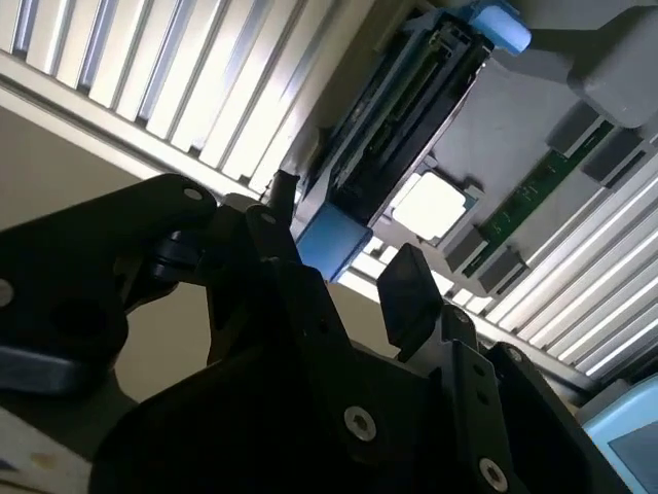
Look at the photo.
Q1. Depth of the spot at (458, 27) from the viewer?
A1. 119 mm.

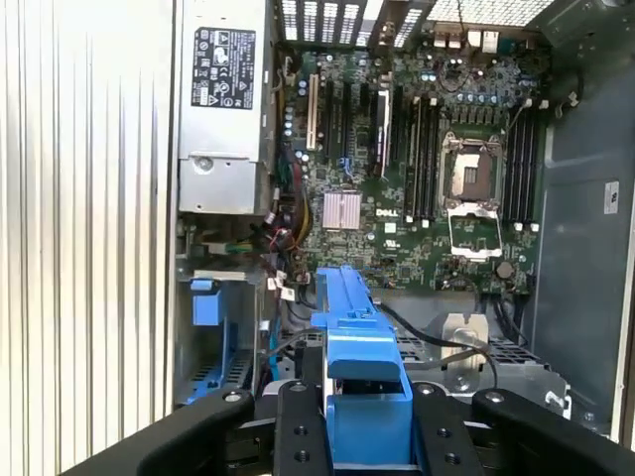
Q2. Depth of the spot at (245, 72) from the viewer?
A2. 327 mm.

